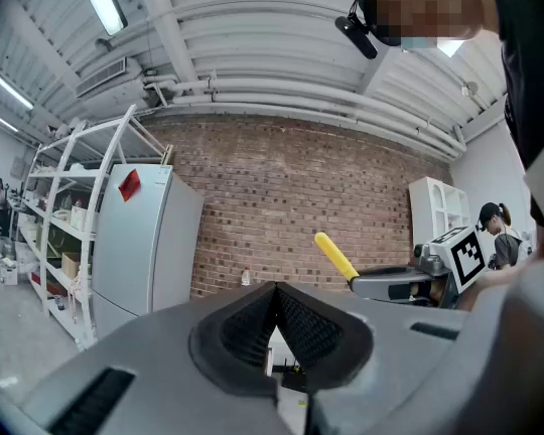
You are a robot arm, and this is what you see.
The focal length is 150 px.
The image puts the spot at pixel [272, 263] at a depth of 1.26 m.
Comparing the spot at pixel [166, 187] with the spot at pixel [284, 99], the object at greater depth is the spot at pixel [284, 99].
The spot at pixel [353, 121] lies at roughly 1.35 m from the camera.
